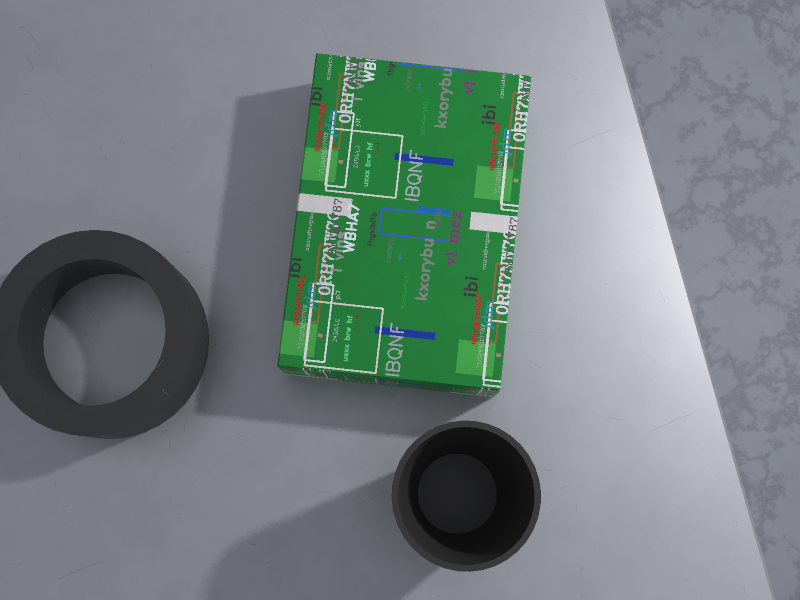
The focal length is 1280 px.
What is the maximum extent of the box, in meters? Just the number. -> 0.170
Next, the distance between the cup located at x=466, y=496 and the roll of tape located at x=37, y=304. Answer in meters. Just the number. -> 0.251
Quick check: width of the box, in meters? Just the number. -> 0.114
